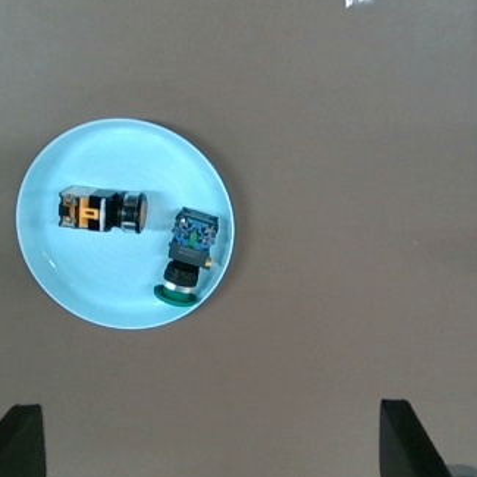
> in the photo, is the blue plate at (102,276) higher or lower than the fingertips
higher
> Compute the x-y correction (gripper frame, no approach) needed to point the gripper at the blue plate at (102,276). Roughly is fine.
12 cm left / 4 cm down
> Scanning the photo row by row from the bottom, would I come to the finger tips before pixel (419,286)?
yes
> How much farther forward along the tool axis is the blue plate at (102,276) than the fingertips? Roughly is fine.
34 cm
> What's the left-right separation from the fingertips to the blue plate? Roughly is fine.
12 cm left
